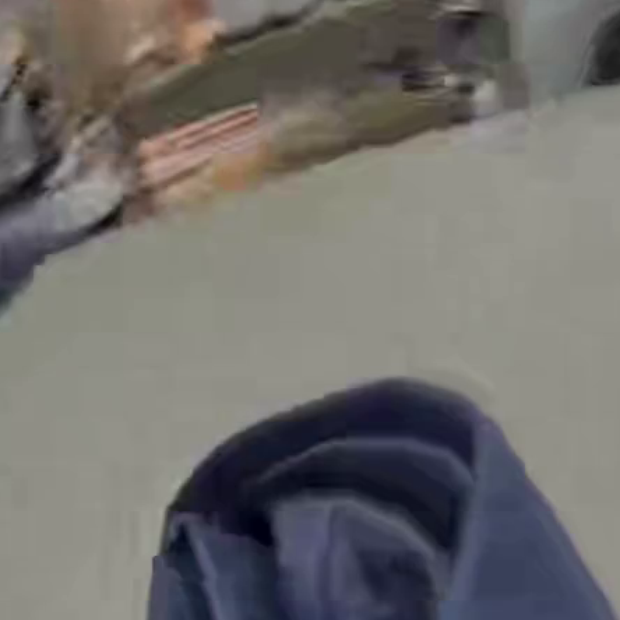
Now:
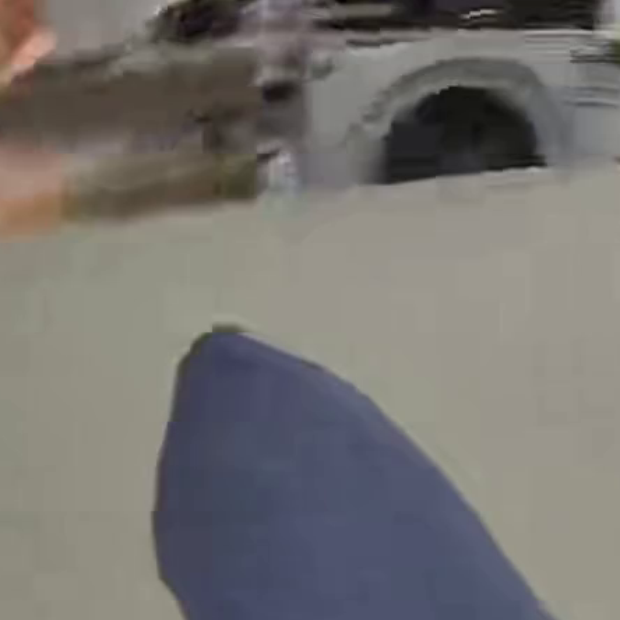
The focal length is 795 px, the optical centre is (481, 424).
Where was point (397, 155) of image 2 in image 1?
[606, 59]
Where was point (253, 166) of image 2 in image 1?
[457, 96]
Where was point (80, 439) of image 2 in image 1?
[371, 355]
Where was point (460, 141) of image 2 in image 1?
out of view
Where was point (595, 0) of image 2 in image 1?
out of view
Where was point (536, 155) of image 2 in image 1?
out of view
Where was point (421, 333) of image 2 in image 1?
out of view
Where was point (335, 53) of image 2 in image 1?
out of view
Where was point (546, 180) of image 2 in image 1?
out of view
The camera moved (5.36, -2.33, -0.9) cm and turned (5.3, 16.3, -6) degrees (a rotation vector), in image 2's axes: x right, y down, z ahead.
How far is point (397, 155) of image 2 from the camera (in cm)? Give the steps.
Same point in image 1: (606, 59)
Lens distortion: too large to triangulate
Depth ≈ 145.8 cm
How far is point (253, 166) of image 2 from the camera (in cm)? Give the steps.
Same point in image 1: (457, 96)
Lens distortion: too large to triangulate
Depth ≈ 164.8 cm
